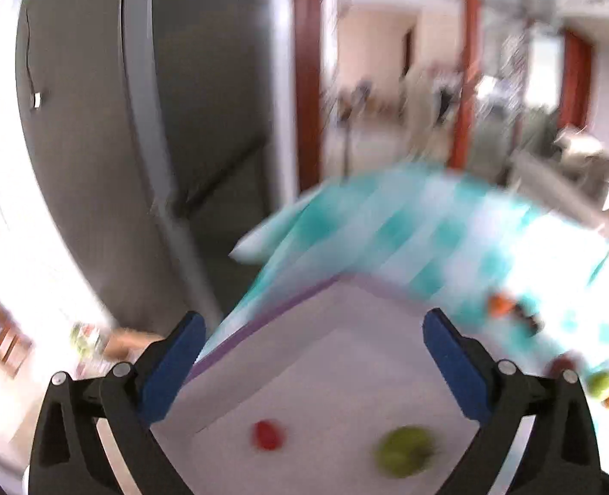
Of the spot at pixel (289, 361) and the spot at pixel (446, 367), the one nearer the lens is the spot at pixel (446, 367).
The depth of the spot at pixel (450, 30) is 81.1 inches.
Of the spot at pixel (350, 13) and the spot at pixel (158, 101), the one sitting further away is the spot at pixel (350, 13).
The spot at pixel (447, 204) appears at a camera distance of 17.6 inches.
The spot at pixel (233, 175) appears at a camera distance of 28.7 inches.
